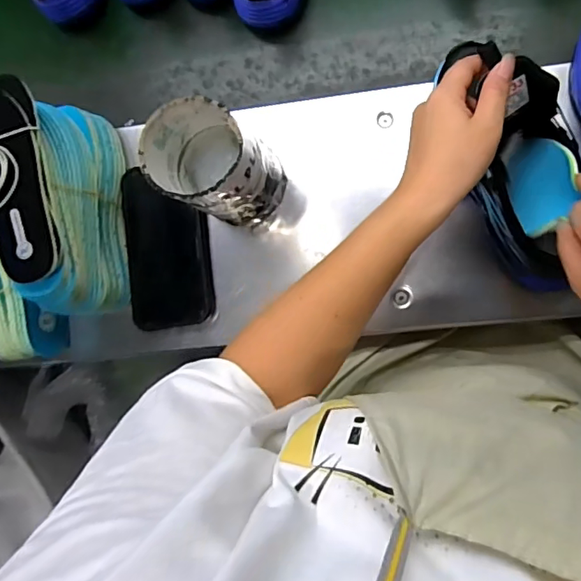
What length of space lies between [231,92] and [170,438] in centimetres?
37.5

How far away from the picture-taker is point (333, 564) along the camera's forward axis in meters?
0.199

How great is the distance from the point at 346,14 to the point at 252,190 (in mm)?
233

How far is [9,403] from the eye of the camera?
2.456 ft

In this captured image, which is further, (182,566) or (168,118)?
(168,118)

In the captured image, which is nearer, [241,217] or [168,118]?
[168,118]

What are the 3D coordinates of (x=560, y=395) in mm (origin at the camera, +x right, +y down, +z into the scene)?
(200, 77, 354)

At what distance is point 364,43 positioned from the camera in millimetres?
491

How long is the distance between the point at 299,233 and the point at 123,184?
0.606ft

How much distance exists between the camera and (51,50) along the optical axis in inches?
22.86

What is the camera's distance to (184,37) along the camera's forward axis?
54.8cm

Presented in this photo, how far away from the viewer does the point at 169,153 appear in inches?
17.20

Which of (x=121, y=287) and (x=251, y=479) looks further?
(x=121, y=287)

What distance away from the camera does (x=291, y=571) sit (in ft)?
0.641

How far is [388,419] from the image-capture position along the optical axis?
24.3 centimetres

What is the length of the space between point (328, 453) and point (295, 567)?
0.157 feet

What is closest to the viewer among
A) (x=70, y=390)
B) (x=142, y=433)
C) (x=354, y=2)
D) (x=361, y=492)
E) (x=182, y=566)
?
(x=182, y=566)

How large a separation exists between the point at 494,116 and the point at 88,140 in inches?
14.77

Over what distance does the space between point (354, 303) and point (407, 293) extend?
154 mm

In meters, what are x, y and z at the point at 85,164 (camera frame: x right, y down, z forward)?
(-0.186, -0.119, 0.486)

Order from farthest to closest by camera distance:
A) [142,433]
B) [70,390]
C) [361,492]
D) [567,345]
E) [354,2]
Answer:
1. [70,390]
2. [354,2]
3. [567,345]
4. [142,433]
5. [361,492]

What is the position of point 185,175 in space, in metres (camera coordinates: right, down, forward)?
(-0.093, -0.106, 0.464)

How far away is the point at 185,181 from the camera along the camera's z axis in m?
0.468
